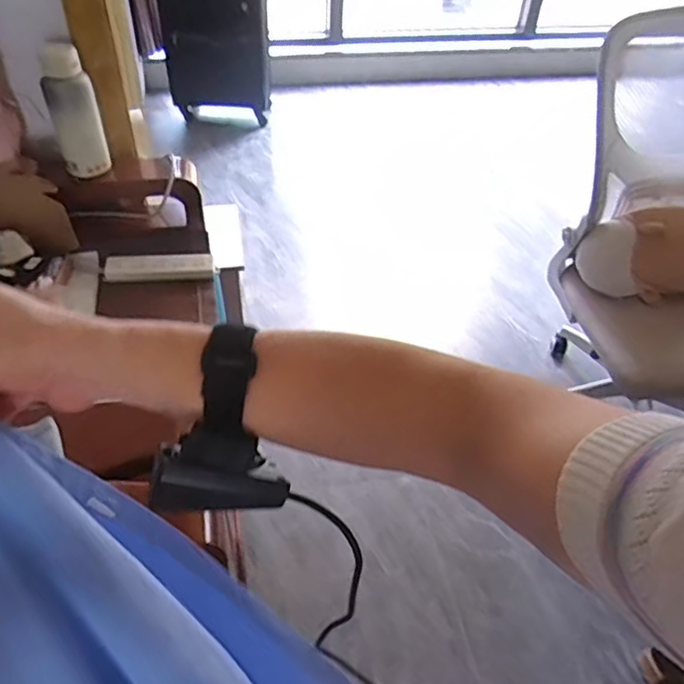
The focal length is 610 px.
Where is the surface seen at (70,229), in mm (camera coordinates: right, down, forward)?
(-511, -212, 1157)

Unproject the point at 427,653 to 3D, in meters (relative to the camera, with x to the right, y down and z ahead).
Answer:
(0.159, 0.580, 1.146)

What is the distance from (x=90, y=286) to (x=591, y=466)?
1104mm

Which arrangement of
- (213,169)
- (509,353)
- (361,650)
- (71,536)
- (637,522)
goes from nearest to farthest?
(637,522) < (71,536) < (361,650) < (509,353) < (213,169)

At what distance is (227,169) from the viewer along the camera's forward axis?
2213 mm

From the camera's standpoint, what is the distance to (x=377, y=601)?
1.182 meters

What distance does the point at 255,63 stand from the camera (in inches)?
89.94

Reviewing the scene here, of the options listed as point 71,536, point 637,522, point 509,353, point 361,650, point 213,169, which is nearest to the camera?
point 637,522

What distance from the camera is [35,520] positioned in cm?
35.7

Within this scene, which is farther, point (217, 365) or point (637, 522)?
point (217, 365)

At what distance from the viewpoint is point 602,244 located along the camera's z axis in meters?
1.340

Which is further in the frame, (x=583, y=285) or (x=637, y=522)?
(x=583, y=285)

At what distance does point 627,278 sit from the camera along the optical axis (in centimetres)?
134.9

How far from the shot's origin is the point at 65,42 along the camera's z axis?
107.2cm

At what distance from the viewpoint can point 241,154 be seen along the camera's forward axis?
2.298 m

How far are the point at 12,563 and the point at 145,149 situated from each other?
1.256 m

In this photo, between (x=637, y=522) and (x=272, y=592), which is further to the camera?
(x=272, y=592)

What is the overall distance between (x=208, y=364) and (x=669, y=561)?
214 mm

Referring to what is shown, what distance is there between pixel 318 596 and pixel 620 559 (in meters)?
1.096

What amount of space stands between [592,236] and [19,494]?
4.182 ft

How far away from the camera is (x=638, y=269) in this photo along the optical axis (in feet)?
4.396

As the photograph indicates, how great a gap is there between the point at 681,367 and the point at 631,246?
0.909 ft

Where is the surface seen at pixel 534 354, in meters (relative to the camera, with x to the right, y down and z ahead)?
(0.527, 0.035, 1.683)
